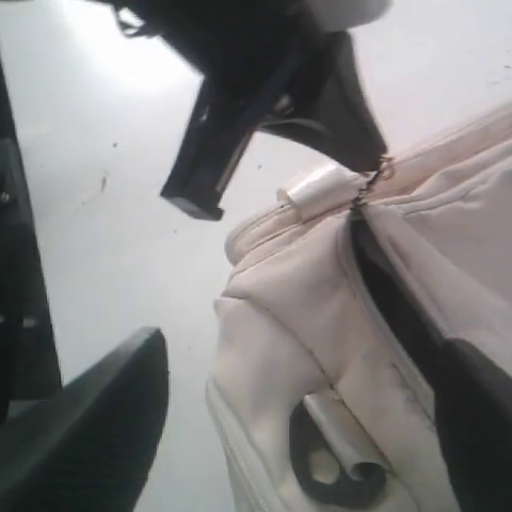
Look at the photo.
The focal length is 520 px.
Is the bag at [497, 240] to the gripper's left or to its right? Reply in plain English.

Right, that's it.

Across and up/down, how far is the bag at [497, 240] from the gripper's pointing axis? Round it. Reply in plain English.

It's 12 centimeters to the right and 4 centimeters down in the gripper's frame.

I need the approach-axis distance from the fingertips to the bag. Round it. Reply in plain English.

Still 19 centimeters.

